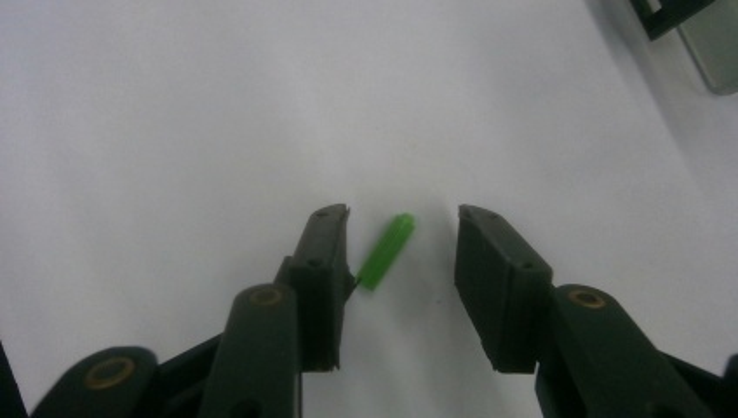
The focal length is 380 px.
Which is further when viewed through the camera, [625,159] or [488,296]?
[625,159]

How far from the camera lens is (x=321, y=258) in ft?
0.23

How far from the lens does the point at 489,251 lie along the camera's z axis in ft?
0.25

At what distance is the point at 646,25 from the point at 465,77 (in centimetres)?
5.3

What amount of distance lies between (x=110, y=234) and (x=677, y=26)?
18.7cm

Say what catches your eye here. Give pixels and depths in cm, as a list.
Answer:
- small green peg (385, 253): 11.2 cm

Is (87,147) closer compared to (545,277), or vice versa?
(545,277)

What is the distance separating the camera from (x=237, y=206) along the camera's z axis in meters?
0.12

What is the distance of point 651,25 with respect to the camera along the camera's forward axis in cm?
10.8

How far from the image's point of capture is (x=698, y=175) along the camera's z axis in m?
0.11

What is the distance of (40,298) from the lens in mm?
120

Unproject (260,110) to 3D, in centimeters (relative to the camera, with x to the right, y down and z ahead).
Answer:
(-3.4, -3.2, 12.0)

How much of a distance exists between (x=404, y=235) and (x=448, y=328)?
0.03 m

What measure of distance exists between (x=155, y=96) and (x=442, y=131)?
93 millimetres

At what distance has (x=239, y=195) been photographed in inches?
4.68

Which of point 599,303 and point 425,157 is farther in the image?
point 425,157

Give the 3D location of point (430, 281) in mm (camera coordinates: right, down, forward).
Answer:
(19, 22, 116)

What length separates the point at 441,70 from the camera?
0.388ft
